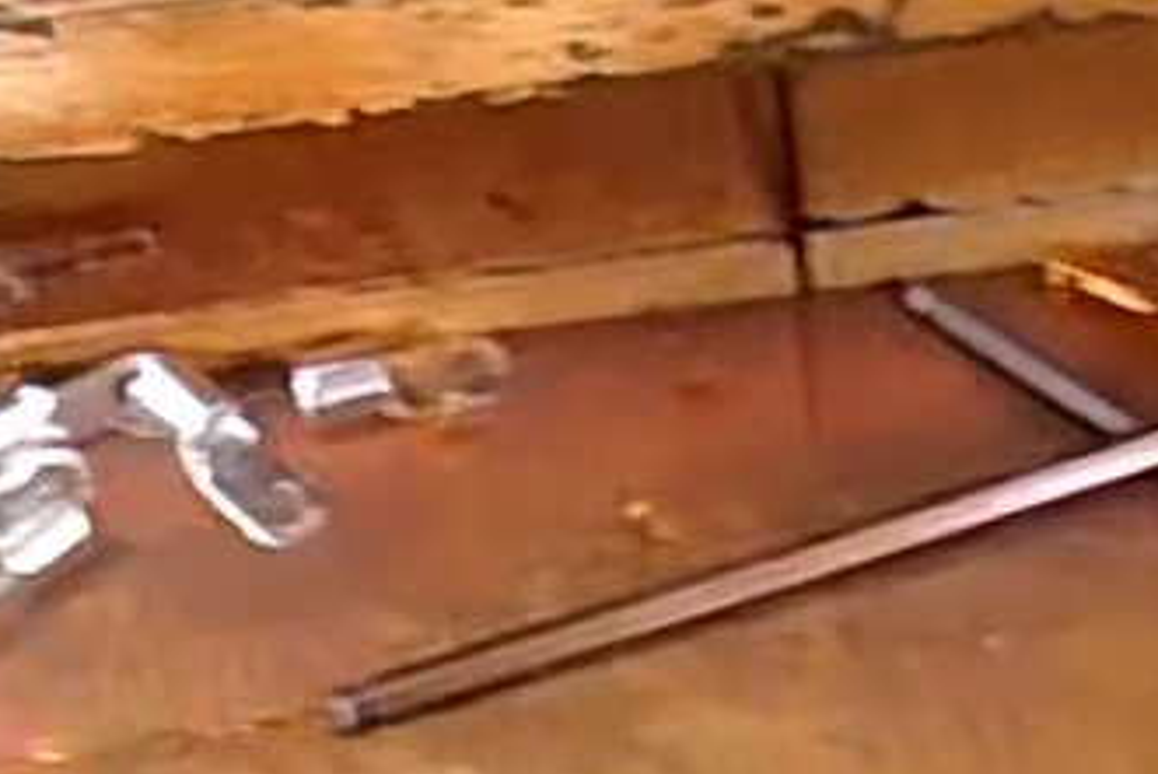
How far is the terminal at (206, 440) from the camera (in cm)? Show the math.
Opposite edges: (121, 364), (312, 533)
Real size ≈ 3.7 cm
Size in the image = sqrt((312 - 121)^2 + (533 - 364)^2) = 255 px
Focal length ≈ 2320 px
Distance from the camera = focal length * real size / size in the image = 2320 * 3.7 / 255 = 33.7 cm
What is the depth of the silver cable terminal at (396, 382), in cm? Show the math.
Opposite edges: (286, 397), (504, 376)
Real size ≈ 3.2 cm
Size in the image = sqrt((504 - 286)^2 + (397 - 376)^2) = 219 px
Distance from the camera = focal length * real size / size in the image = 2320 * 3.2 / 219 = 33.9 cm
